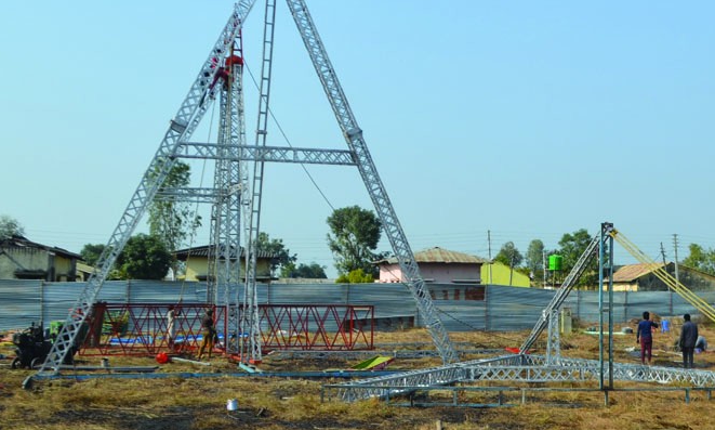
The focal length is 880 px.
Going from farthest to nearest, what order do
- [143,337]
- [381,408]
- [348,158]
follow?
1. [143,337]
2. [348,158]
3. [381,408]

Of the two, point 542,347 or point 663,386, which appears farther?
point 542,347

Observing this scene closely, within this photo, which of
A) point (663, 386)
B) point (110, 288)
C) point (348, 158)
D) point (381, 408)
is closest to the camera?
point (381, 408)

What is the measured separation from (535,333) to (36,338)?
42.1 feet

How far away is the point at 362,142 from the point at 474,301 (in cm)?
1939

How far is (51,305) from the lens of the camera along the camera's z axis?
117 feet

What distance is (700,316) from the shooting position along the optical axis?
4558 cm

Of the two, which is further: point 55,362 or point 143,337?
point 143,337

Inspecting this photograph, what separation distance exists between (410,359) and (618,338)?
42.4 ft

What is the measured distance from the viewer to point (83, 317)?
20421 millimetres

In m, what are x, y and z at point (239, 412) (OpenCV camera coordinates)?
(-2.04, 3.45, 15.71)

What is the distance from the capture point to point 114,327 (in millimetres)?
30495

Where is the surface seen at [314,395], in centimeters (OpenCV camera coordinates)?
(-82, 352, 1734)

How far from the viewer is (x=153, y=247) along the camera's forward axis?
56125mm

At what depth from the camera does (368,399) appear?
16.5 metres

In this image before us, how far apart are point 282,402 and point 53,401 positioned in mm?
4129

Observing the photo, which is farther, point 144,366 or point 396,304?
point 396,304

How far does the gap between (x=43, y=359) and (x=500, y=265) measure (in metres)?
45.3

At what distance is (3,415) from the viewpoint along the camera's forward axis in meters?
15.1

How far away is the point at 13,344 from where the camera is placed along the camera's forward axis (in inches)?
1106

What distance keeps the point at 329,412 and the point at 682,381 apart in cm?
807

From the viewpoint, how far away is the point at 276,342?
102ft

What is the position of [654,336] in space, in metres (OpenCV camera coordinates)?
(13.47, 5.50, 38.88)
